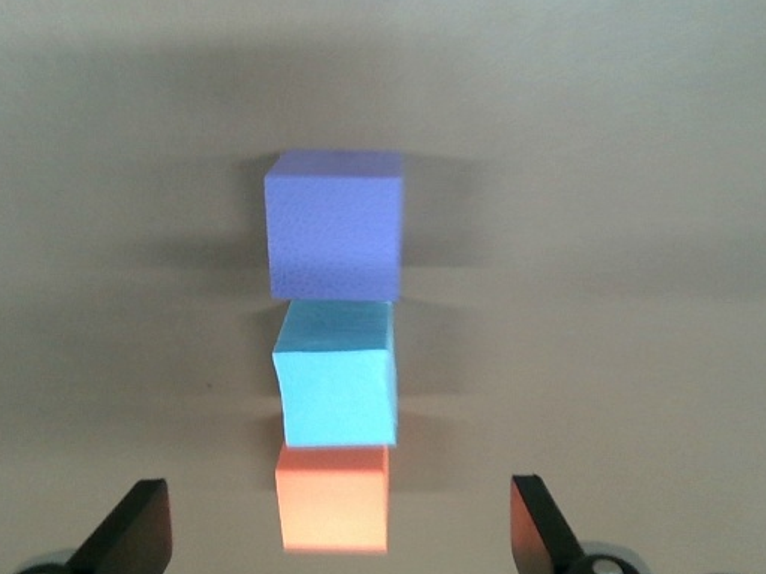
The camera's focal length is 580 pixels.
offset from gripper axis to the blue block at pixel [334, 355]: Left 1.0 centimetres and up 0.6 centimetres.
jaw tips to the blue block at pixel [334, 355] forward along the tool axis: 12.6 centimetres.
